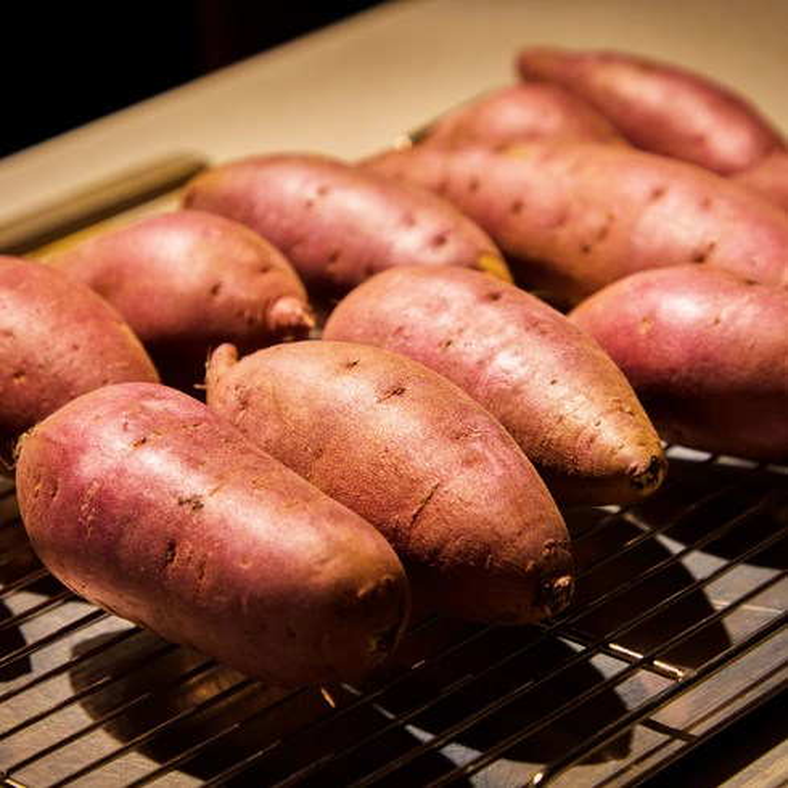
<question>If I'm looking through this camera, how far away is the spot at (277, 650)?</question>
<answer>62.9 centimetres</answer>
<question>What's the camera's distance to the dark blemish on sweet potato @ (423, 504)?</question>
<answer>66.3 centimetres</answer>
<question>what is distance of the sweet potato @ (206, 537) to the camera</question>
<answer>64.3 centimetres</answer>
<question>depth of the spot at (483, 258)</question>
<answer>84.4 centimetres</answer>
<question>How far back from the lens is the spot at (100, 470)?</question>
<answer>66.6 centimetres</answer>
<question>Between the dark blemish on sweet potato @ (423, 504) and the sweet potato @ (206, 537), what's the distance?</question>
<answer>7.1 centimetres</answer>
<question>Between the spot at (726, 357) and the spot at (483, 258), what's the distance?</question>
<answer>13.7 centimetres</answer>
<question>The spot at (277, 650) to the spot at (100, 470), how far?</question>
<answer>8.7 centimetres</answer>
